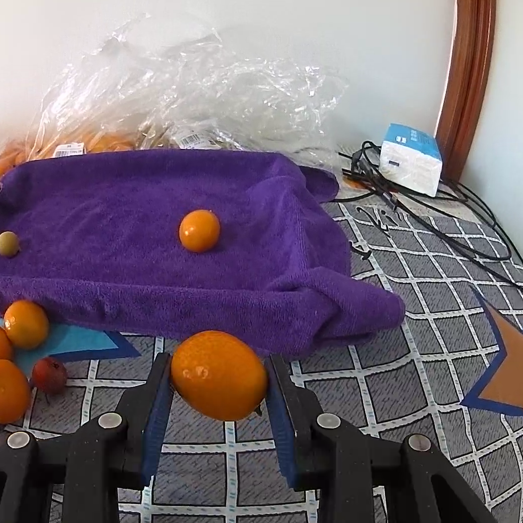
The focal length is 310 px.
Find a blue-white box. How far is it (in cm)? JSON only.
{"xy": [411, 158], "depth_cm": 31.9}
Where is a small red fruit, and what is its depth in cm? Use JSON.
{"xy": [49, 375], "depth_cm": 15.9}
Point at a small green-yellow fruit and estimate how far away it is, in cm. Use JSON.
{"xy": [6, 243], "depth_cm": 23.6}
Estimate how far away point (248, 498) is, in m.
0.129
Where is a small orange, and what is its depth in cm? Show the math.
Position in the image: (199, 229)
Edge pixels: (199, 209), (199, 252)
Apparent size = 252 − 209 = 43 px
Actual size ≈ 3.4 cm
Depth = focal length × actual size / apparent size = 310 × 3.4 / 43 = 24.5 cm
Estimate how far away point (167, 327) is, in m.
0.192
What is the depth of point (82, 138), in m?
0.360
